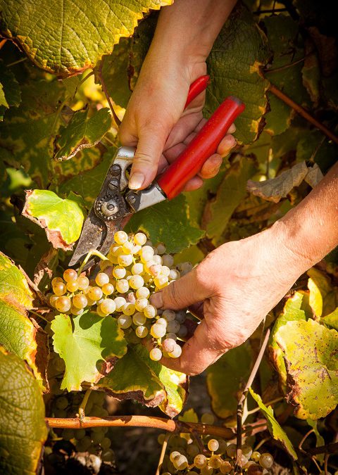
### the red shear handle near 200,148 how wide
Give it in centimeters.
~2 cm

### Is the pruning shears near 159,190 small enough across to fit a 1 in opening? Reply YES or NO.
NO

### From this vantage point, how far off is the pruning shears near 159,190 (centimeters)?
~62 cm

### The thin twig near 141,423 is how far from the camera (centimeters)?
~59 cm

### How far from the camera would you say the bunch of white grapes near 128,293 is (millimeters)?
~572 mm

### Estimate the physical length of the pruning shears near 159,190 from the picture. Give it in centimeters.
~21 cm

